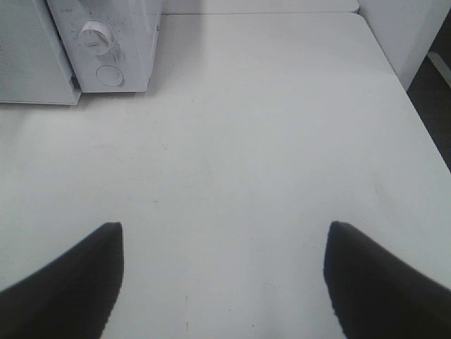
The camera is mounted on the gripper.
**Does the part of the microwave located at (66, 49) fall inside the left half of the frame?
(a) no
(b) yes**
b

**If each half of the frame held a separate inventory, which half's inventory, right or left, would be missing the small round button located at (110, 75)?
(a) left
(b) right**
b

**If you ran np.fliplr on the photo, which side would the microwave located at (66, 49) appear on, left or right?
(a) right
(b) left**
a

